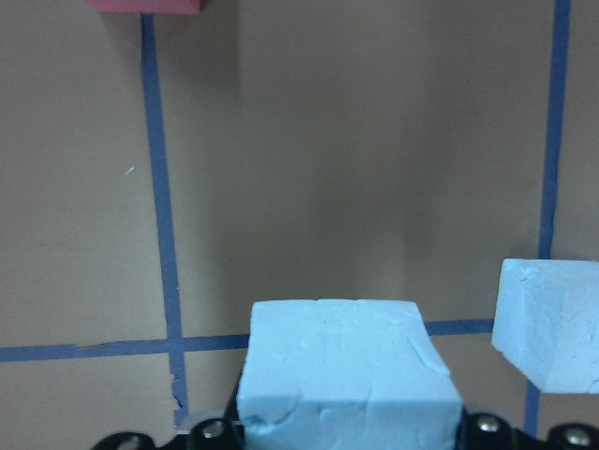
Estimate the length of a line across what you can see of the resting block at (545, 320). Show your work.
True size ≈ 7.9 cm
Edge pixels: (545, 260), (545, 392)
Apparent size = 392 - 260 = 132 px
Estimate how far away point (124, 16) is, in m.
0.249
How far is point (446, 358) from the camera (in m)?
0.292
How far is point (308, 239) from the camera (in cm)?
27.5
